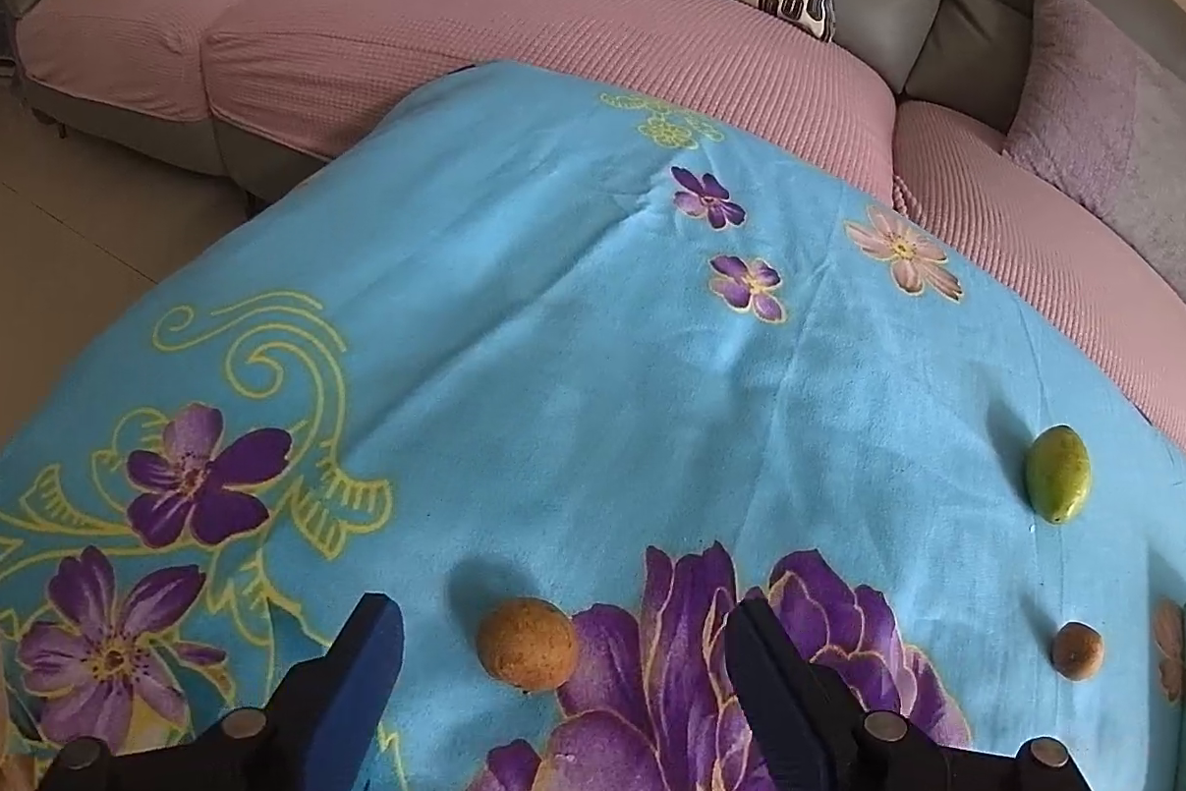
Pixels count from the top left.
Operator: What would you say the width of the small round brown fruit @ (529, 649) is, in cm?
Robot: 2.5 cm
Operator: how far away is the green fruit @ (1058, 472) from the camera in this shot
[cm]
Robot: 20.9 cm
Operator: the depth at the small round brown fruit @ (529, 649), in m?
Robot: 0.137 m
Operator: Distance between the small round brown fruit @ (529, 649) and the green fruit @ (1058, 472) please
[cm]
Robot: 25.1 cm
